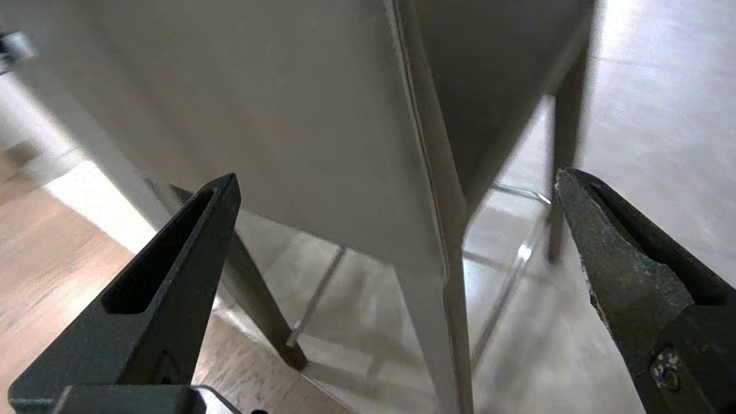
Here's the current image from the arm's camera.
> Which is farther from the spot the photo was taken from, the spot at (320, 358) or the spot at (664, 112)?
the spot at (664, 112)
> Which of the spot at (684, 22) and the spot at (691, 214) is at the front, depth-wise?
the spot at (691, 214)
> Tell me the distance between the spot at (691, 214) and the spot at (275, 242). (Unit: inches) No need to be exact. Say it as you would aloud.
thirty-five inches
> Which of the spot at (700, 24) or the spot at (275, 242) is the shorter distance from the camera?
the spot at (275, 242)
